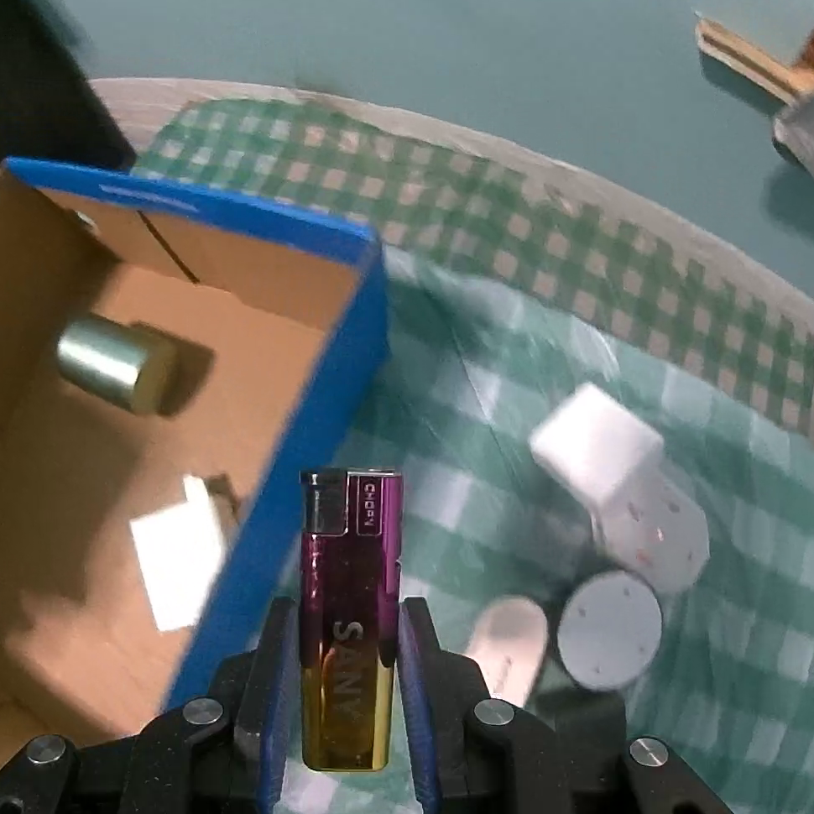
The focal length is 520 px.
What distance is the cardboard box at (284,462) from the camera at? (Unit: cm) about 17.9 cm
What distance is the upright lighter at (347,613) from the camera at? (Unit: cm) about 11.0 cm
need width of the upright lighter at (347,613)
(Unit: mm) about 22 mm
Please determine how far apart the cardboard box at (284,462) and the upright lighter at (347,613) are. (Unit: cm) about 8.0 cm
